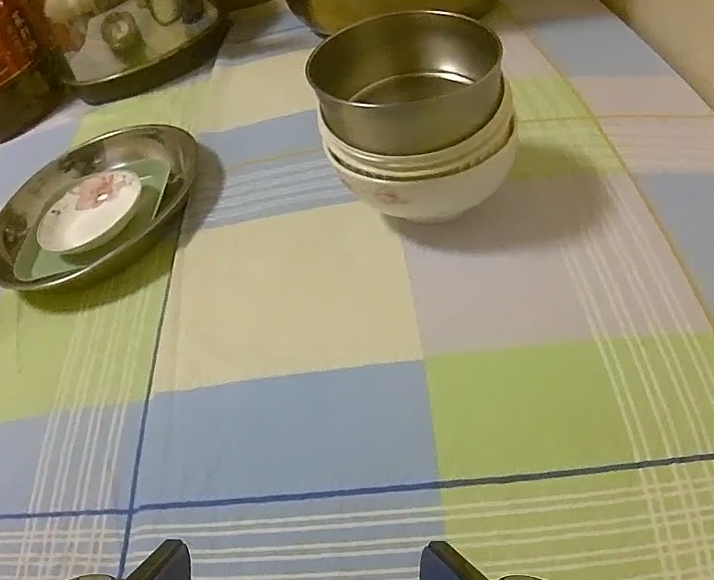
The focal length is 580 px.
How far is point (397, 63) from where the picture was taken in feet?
1.234

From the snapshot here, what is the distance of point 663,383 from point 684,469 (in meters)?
0.050

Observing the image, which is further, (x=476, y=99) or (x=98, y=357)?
(x=98, y=357)

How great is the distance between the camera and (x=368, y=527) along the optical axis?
267mm

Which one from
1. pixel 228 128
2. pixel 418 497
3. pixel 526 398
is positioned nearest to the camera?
pixel 418 497

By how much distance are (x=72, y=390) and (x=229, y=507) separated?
0.523ft

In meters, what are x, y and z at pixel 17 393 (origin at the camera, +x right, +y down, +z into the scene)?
(-0.248, 0.068, 0.379)

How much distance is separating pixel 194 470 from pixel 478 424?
0.156 m

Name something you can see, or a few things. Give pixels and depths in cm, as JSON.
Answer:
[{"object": "steel bowl", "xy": [407, 73], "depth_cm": 38.0}, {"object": "small white floral dish", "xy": [89, 212], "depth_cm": 50.7}, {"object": "steel plate", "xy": [13, 236], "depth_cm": 48.4}]

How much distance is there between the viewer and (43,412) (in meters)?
0.361

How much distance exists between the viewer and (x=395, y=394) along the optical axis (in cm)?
31.4

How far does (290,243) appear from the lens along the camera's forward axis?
41.5 cm

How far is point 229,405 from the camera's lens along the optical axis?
333 millimetres

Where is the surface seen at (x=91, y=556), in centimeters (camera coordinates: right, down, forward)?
(-14.8, 14.5, 28.3)

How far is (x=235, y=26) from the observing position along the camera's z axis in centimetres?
74.1

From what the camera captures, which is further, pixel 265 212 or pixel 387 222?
pixel 265 212

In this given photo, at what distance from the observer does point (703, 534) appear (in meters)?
0.228

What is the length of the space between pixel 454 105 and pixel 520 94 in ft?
0.727
